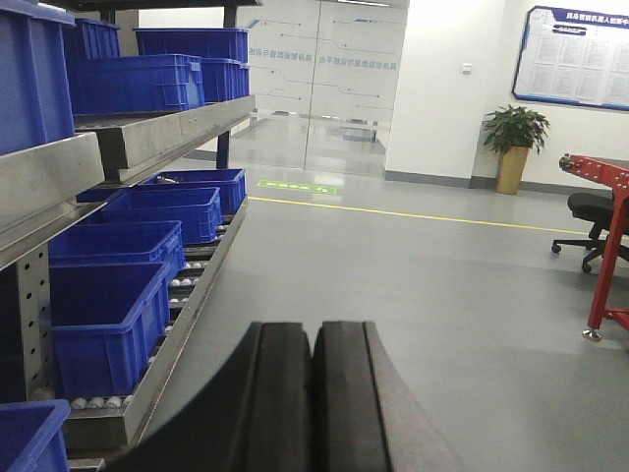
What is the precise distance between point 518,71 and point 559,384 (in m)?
4.385

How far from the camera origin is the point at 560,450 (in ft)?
4.902

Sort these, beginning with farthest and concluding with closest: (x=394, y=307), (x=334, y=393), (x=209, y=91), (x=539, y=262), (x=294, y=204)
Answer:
(x=294, y=204)
(x=539, y=262)
(x=394, y=307)
(x=209, y=91)
(x=334, y=393)

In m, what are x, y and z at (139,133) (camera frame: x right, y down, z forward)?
(-0.288, -0.140, 0.848)

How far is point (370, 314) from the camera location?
227.6cm

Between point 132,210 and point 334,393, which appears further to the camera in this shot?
point 132,210

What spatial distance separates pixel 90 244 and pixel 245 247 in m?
1.404

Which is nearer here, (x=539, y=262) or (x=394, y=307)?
(x=394, y=307)

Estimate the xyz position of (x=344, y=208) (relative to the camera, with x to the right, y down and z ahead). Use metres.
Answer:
(0.346, -0.040, 4.124)

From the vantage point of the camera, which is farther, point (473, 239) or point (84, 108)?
point (473, 239)

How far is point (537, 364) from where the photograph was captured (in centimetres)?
196.9

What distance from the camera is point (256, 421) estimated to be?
0.269 feet

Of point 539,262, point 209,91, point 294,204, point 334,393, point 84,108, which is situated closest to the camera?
point 334,393

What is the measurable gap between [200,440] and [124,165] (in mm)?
769

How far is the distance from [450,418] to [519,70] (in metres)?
4.766

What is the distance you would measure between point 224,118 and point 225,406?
5.460ft

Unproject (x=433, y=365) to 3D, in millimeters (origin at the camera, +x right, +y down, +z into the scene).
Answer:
(506, 591, 1893)

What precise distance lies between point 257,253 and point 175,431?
2.836m

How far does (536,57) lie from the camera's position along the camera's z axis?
531.8 centimetres

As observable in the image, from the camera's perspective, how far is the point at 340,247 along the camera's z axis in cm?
313.2

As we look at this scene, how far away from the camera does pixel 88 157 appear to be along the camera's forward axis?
0.641 meters

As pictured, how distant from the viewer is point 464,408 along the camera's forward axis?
1.654m

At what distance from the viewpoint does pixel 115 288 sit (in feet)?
4.120
